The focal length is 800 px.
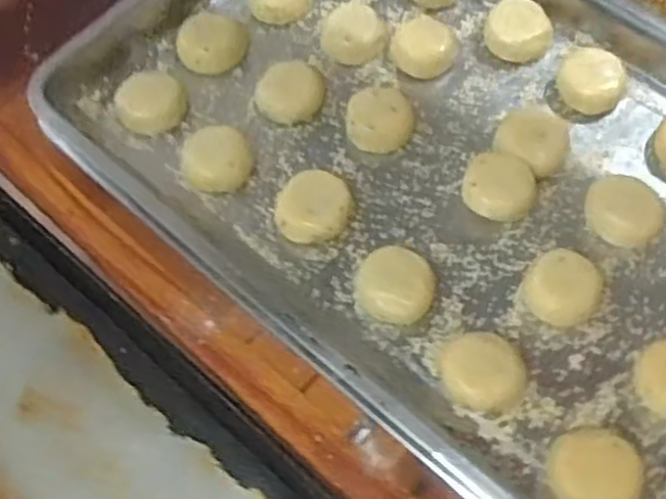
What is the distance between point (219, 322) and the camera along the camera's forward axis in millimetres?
624

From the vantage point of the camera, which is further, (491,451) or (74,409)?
(74,409)

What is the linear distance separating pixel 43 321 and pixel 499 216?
40.4cm

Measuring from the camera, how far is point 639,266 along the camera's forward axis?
59.7cm

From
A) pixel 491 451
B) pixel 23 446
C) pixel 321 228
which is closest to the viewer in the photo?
pixel 491 451

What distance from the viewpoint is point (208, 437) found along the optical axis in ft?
2.125

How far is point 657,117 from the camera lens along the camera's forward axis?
65.1 cm

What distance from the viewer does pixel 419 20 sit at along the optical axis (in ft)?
2.274

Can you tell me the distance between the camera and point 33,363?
27.31 inches

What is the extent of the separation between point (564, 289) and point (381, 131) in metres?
0.192

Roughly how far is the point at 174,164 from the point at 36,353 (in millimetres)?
204

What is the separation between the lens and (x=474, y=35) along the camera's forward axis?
710 millimetres

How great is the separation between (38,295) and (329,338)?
0.298 m

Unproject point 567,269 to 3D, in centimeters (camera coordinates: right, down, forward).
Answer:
(16.9, 1.4, 56.9)

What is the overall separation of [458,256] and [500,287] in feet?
0.131

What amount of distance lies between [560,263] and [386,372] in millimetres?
149

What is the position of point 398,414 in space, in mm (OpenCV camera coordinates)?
(42, 106, 510)

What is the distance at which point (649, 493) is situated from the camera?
0.515 m

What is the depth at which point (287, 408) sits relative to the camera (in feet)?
1.929

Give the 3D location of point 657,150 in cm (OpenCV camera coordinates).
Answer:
(26.3, -8.0, 63.7)

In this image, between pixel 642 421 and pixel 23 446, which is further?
pixel 23 446

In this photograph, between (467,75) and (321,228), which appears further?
(467,75)

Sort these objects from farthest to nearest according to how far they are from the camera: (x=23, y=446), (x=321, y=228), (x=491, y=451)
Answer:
1. (x=23, y=446)
2. (x=321, y=228)
3. (x=491, y=451)
